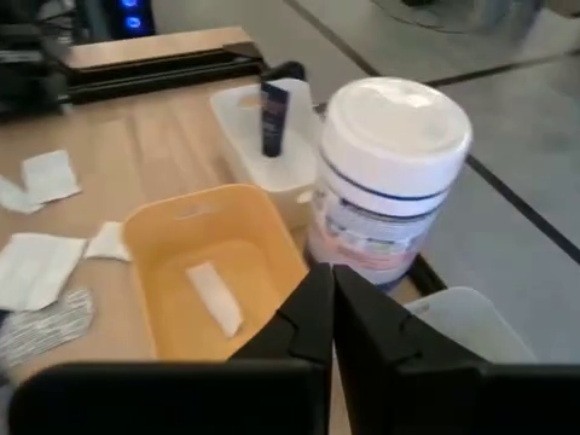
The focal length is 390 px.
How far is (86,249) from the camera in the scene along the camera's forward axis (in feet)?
1.422

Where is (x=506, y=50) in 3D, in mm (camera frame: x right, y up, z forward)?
(1565, 1207, 2769)

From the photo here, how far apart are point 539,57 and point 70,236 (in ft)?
10.738

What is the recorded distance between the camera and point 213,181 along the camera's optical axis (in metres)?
0.516

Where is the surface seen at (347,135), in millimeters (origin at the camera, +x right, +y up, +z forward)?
(39, 55, 263)

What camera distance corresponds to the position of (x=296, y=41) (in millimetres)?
2615

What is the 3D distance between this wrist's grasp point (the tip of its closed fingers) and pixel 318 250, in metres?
0.244

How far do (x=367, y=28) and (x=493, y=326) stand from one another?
2.927 metres

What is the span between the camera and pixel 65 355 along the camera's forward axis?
35.9 cm

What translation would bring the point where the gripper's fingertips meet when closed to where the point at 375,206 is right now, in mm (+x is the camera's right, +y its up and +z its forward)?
(48, 26, 168)

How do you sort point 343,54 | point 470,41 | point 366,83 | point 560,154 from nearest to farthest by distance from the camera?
point 366,83, point 560,154, point 343,54, point 470,41

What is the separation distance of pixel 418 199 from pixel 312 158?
0.297 m

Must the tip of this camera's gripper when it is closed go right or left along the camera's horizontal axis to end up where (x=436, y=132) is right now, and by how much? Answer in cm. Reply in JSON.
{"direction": "right", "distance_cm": 8.8}

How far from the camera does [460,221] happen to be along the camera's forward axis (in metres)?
1.649

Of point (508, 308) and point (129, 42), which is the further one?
point (508, 308)

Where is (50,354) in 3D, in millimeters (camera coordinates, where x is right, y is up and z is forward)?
(-217, -124, 358)

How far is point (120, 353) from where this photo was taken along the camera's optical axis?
0.364m

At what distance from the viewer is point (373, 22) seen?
2.912m

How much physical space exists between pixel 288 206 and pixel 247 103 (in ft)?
0.613

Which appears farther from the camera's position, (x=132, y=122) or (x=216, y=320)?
(x=132, y=122)

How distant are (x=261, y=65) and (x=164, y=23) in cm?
228.7

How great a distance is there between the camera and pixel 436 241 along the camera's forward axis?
1.574 metres

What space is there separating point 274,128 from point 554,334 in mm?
1343

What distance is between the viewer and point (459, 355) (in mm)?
60

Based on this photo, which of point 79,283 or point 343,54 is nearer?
point 79,283

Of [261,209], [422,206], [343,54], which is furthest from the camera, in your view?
[343,54]

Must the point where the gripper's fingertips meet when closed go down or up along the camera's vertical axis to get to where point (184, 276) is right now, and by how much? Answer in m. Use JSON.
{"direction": "down", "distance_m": 0.044}
